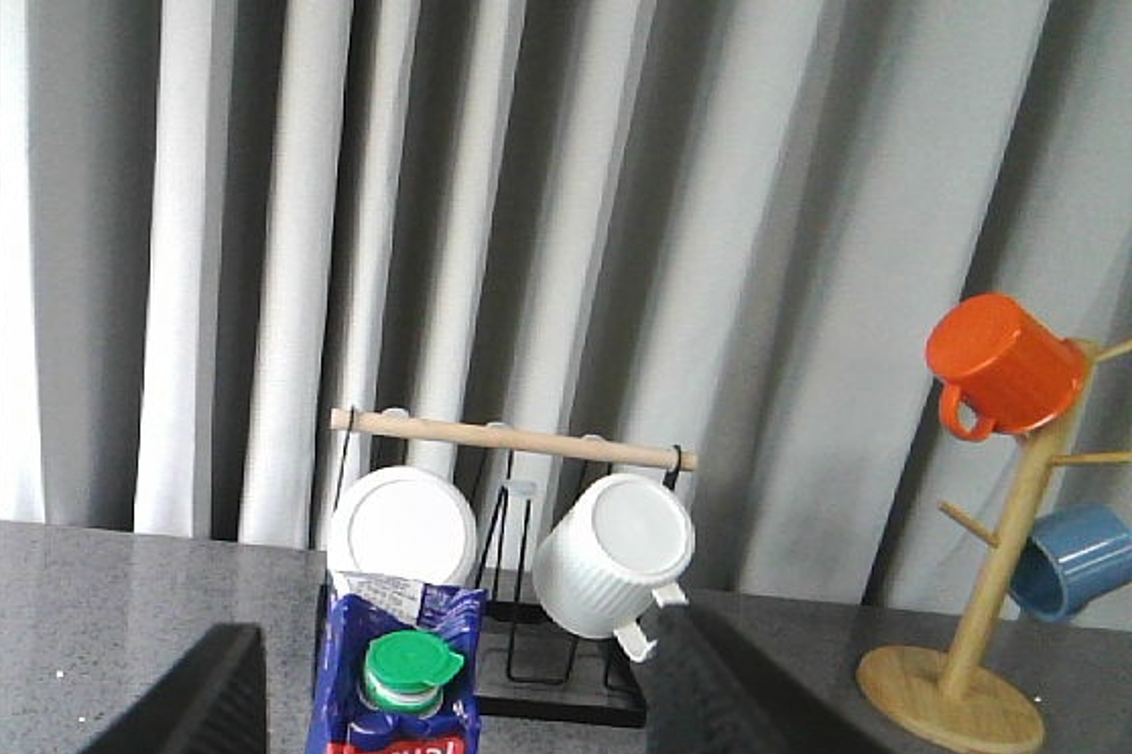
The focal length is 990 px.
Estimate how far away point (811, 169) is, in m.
0.794
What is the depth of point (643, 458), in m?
0.653
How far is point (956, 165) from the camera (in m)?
0.760
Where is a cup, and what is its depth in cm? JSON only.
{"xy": [998, 360], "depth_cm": 63.3}
